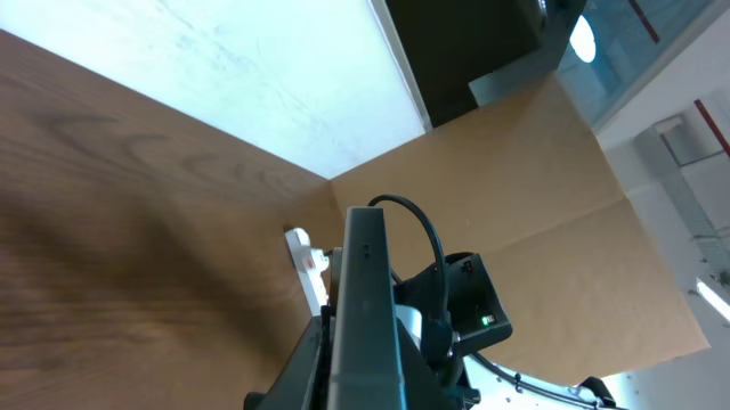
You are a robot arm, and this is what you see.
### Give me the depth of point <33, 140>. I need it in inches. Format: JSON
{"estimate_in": 14.6}

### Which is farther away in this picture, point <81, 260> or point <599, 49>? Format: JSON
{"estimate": "point <599, 49>"}

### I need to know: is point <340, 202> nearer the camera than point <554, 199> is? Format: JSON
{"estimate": false}

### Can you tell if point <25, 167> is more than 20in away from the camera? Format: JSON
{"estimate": false}

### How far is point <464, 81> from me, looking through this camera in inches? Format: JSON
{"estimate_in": 41.6}

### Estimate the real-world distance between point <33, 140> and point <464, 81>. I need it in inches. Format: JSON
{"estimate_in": 38.1}

